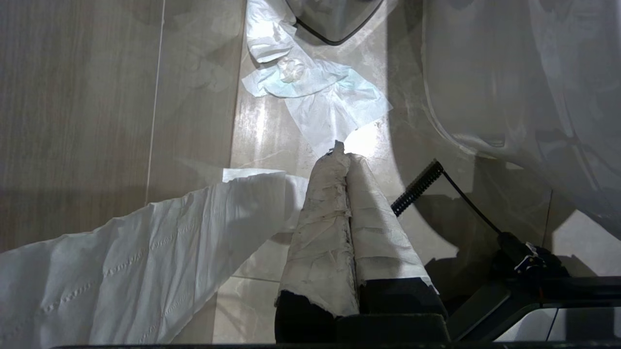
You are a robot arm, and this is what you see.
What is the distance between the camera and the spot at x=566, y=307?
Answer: Its depth is about 360 mm.
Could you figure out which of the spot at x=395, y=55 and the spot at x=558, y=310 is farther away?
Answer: Probably the spot at x=395, y=55.
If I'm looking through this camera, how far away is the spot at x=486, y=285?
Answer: About 433 mm.
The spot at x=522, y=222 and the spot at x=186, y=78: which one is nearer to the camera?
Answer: It looks like the spot at x=186, y=78 is nearer.
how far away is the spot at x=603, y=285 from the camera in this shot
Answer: 394 mm or so.
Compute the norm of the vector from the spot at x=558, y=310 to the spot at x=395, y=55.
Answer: Somewhere around 465 mm.
